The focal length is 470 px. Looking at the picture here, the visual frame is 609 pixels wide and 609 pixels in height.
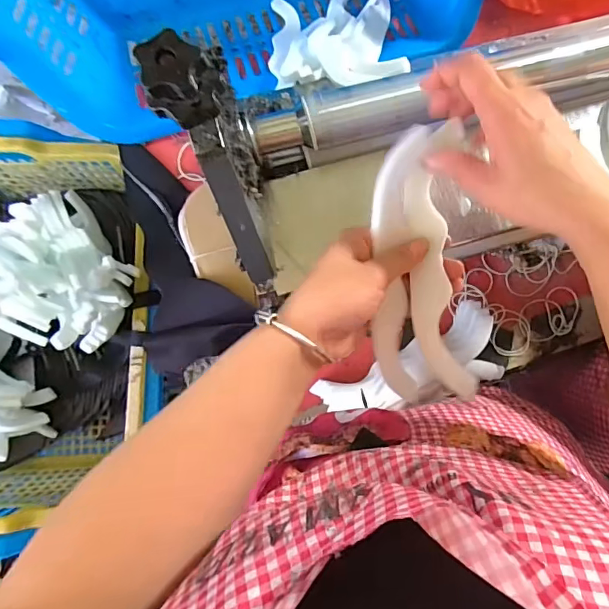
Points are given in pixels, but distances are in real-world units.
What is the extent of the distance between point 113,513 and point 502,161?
0.306m

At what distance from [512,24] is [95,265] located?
0.628 meters

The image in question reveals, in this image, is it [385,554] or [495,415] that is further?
[495,415]

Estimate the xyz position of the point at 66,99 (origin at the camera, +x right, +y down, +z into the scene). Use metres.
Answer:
(-0.248, -0.226, 0.572)

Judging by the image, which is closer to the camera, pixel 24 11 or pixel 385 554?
pixel 385 554

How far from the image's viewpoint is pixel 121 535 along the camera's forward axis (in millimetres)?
290

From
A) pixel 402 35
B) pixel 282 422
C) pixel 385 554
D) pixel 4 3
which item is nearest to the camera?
pixel 385 554

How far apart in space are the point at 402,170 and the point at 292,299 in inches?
4.80

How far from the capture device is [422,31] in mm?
587

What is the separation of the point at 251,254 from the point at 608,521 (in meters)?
0.295

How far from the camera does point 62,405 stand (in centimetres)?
75.4

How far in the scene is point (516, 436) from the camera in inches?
14.29

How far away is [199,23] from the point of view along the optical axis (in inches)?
25.58

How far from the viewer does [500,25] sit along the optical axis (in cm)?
59.5

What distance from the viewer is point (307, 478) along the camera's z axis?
30.0 cm

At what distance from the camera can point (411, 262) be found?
1.141 ft

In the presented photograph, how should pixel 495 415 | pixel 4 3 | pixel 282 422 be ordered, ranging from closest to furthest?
pixel 282 422
pixel 495 415
pixel 4 3

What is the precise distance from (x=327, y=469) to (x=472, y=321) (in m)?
0.307

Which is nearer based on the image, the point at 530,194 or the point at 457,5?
the point at 530,194

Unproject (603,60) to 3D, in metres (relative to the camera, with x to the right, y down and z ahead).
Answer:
(0.258, -0.210, 0.352)

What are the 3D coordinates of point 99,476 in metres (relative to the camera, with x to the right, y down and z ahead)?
(-0.111, 0.098, 0.300)

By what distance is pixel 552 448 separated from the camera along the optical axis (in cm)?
36.3

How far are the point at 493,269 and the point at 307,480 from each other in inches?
15.62
